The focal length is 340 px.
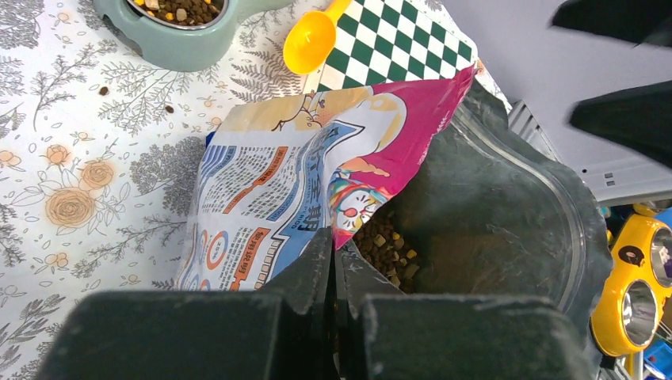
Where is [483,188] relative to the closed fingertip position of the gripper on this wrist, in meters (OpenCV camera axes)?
(0.113, -0.022, 0.110)

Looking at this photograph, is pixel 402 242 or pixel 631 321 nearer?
pixel 402 242

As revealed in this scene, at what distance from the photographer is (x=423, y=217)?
304 millimetres

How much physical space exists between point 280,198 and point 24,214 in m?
0.299

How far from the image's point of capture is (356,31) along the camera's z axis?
0.568 metres

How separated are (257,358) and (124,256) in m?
0.388

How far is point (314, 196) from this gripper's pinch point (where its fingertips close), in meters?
0.024

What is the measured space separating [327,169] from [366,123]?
3.8cm

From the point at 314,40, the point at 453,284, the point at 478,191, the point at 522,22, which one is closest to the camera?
the point at 478,191

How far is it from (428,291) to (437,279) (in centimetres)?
1.7

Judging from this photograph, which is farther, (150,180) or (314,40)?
(314,40)

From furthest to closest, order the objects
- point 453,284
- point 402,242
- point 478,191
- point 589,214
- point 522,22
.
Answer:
1. point 522,22
2. point 402,242
3. point 453,284
4. point 478,191
5. point 589,214

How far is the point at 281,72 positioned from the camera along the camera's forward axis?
484 millimetres

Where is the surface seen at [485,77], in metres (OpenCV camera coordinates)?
(0.316, -0.249, 0.725)

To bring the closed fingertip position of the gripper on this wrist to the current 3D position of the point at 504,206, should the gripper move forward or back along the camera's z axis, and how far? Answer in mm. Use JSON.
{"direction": "forward", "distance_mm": 104}

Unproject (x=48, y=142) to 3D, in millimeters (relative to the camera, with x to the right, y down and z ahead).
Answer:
(-291, -51, 339)

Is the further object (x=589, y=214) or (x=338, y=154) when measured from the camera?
(x=589, y=214)

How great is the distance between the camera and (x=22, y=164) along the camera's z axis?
0.327 meters

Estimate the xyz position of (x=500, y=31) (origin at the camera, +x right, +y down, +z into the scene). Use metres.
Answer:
(0.337, -0.336, 0.699)

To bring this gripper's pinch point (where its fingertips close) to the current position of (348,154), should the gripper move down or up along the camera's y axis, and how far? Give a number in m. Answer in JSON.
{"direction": "up", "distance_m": 0.037}

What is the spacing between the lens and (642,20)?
18.2 centimetres

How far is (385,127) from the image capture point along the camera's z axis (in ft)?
0.570

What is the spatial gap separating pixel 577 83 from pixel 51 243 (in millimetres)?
880

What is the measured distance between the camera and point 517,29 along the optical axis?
677mm

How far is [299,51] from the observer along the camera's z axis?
46.8cm

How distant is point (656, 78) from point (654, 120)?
66.2cm

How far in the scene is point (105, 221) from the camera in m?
0.349
